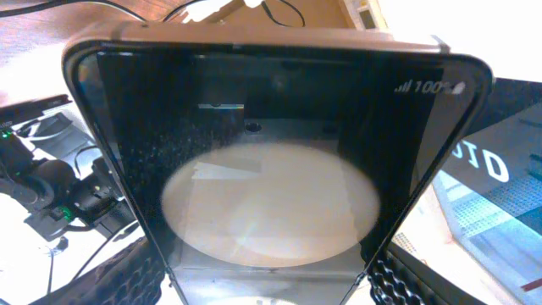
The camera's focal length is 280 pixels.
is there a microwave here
nope
